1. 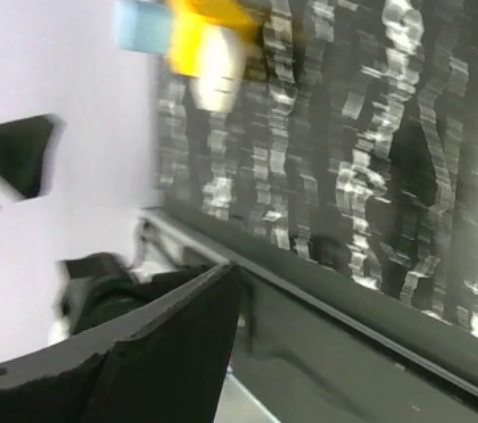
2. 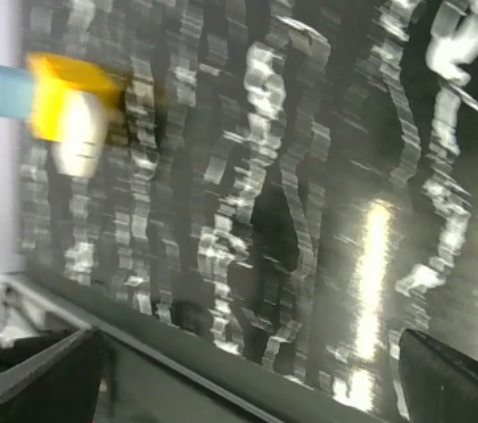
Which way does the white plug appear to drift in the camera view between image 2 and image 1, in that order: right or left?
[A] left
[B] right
[B]
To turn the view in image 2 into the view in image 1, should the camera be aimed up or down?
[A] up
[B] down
[B]
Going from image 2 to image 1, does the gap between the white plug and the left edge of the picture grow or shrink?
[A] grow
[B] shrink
[A]
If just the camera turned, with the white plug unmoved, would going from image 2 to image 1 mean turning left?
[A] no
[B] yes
[B]
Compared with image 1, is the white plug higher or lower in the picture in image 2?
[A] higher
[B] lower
[B]
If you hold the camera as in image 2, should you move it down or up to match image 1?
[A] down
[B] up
[A]
